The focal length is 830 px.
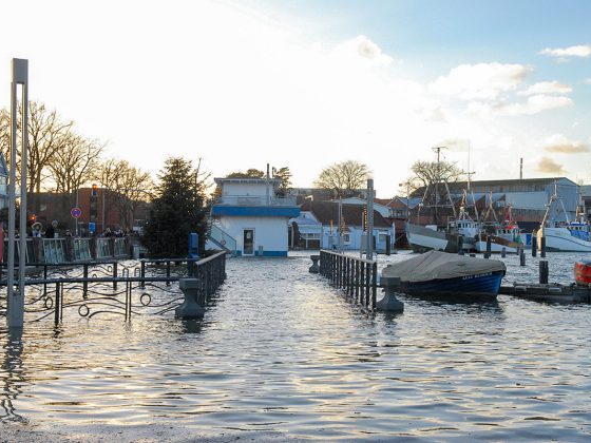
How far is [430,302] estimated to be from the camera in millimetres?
26067

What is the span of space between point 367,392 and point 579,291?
18.4 m

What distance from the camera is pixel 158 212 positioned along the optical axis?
4730 cm

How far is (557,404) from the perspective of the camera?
31.4 feet

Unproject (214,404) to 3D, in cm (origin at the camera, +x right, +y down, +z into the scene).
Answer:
(-89, 203, 919)

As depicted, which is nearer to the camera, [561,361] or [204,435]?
[204,435]

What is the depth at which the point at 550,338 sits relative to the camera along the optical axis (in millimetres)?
16562

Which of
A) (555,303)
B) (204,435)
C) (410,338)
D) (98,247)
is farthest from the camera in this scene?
(98,247)

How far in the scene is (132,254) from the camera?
2316 inches

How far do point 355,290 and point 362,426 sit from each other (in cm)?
1963

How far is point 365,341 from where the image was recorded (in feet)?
50.2

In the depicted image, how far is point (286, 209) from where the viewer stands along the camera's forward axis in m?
67.7

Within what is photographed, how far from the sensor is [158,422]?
27.0 ft

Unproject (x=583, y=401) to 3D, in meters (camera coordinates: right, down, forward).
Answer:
(3.40, 2.13, 9.80)

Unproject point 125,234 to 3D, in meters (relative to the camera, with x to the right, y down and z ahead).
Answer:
(-13.62, 1.06, 66.46)

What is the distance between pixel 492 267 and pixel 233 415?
21582 mm

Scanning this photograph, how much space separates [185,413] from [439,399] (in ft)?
9.97

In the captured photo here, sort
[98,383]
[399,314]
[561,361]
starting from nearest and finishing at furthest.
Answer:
[98,383] → [561,361] → [399,314]

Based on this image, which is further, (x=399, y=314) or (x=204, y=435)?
(x=399, y=314)

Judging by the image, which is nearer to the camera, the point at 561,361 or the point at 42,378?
the point at 42,378

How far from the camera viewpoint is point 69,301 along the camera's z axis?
22.8m

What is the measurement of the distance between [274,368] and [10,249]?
663cm

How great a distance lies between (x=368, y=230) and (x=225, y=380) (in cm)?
1762
